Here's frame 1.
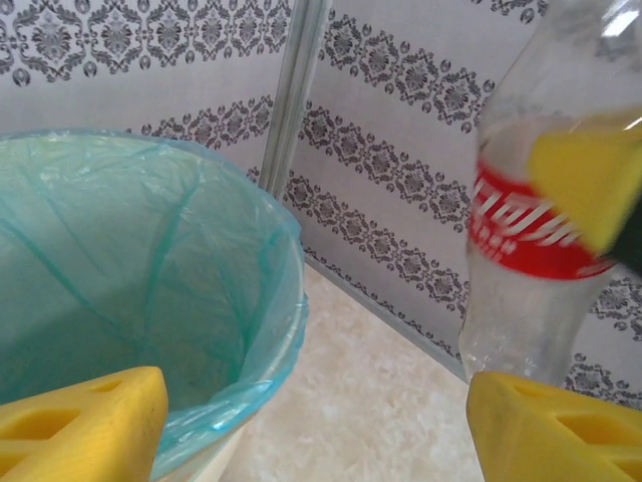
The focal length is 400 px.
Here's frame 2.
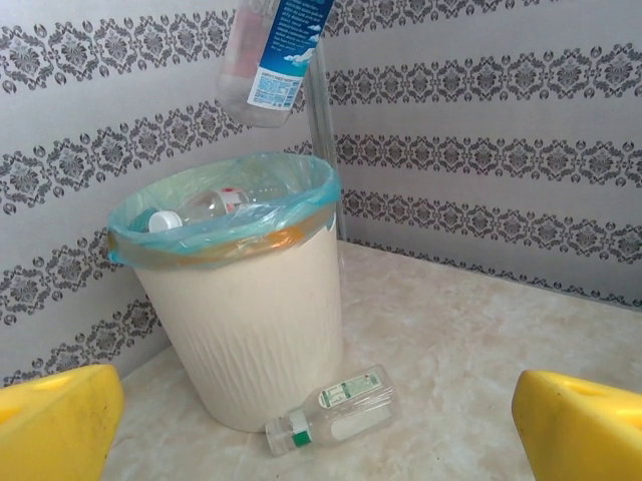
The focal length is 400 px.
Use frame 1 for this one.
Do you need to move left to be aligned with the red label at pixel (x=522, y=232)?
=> Nope
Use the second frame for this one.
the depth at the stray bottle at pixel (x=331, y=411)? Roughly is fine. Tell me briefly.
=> About 46 cm from the camera.
